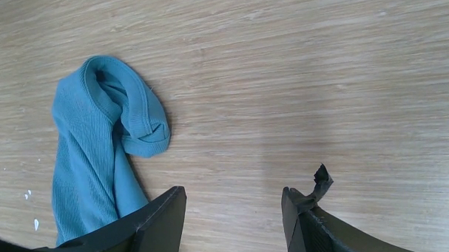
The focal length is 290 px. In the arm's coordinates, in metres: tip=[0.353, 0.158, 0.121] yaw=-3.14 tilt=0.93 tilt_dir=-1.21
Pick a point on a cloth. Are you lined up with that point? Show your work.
Cloth: pixel (109, 117)
Where the gripper would land if lowered straight down: (287, 180)
Error right in the picture ~ -0.171 m
Error up in the picture ~ 0.057 m
Picture right, in the arm's axes = (cos(yaw), sin(yaw)) = (cos(-3.14), sin(-3.14)) = (-1.000, -0.002)
Picture up, in the arm's axes = (-sin(yaw), cos(yaw)) = (0.002, -1.000)
Move = error right * picture right + error up * picture up = -0.171 * (-1.000, -0.002) + 0.057 * (0.002, -1.000) = (0.171, -0.057) m
Goal = tip + move = (0.353, 0.158) + (0.171, -0.057) = (0.524, 0.101) m
Length of the move = sqrt(0.171**2 + (-0.057)**2) = 0.180 m
Lined up (within 0.02 m)? 0.180 >= 0.02, so no
